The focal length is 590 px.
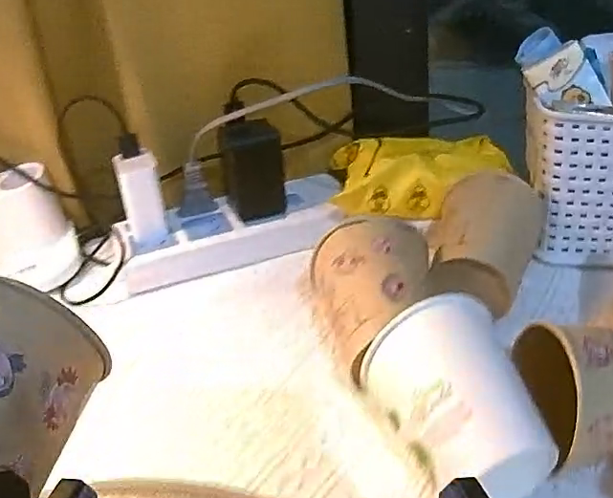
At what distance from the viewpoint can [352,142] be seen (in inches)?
18.10

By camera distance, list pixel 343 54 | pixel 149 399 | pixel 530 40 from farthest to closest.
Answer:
pixel 343 54, pixel 530 40, pixel 149 399

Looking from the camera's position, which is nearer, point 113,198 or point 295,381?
point 295,381

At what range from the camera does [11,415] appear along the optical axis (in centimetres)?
15.2

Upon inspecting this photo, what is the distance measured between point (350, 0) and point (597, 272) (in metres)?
0.272

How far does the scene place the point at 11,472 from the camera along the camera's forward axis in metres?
0.141

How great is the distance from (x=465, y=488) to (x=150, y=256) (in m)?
0.340

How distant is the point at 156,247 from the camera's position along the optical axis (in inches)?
16.40

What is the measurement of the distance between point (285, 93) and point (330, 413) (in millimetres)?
214

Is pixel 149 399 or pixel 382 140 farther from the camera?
pixel 382 140

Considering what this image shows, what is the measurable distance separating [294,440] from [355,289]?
0.276 feet

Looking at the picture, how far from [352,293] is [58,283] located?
242mm

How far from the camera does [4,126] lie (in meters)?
0.419

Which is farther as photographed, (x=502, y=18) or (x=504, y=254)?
(x=502, y=18)

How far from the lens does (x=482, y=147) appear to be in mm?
446

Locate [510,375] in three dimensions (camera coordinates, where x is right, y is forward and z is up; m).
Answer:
(0.087, 0.237, -0.052)

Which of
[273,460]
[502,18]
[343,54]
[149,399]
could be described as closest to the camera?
[273,460]

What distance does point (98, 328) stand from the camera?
0.383 meters

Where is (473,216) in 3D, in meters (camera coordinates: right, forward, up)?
(0.103, 0.355, 0.022)

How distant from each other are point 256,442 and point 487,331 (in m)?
0.129

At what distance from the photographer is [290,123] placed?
1.507 feet

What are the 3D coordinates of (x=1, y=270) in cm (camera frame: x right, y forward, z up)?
(-24.6, 43.4, -1.2)

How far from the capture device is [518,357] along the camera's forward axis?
10.49 inches
